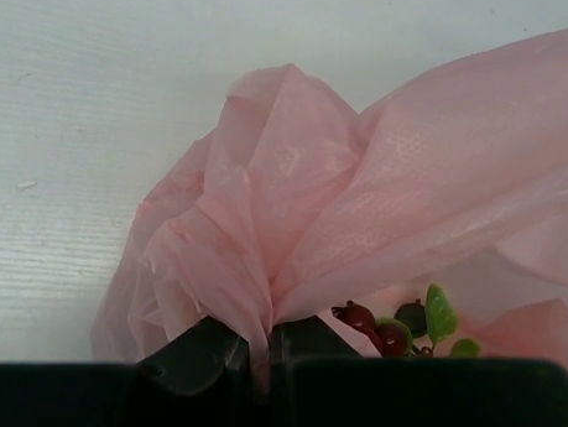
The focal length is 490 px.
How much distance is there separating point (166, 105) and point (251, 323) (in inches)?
8.20

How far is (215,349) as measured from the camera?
0.085 m

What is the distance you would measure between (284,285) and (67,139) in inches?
7.28

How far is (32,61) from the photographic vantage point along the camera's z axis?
0.257 m

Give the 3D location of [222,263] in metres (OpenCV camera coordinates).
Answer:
(-0.015, 0.012, 0.117)

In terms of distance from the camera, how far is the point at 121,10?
0.920 feet

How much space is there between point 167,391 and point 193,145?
0.810 feet

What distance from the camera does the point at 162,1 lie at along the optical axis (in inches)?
11.42

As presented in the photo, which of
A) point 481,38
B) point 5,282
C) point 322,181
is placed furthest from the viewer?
point 481,38

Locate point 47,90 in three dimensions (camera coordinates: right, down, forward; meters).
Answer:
(-0.125, -0.064, 0.256)

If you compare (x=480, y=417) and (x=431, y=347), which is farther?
(x=431, y=347)

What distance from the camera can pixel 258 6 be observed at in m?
0.314

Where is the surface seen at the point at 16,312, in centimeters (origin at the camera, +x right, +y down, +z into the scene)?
(-12.9, 4.8, 23.1)

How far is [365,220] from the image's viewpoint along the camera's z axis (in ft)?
0.490

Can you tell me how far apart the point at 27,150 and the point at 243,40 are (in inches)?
5.60

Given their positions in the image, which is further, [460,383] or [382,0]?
[382,0]

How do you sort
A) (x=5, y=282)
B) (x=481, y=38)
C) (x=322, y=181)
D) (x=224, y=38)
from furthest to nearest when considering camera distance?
1. (x=481, y=38)
2. (x=224, y=38)
3. (x=5, y=282)
4. (x=322, y=181)

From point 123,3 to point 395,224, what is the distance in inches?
8.68

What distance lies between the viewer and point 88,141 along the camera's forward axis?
259 millimetres

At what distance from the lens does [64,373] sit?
3.3 centimetres

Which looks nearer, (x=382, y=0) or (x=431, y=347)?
(x=431, y=347)

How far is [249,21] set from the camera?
0.309 m

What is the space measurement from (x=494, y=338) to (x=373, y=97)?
6.84 inches
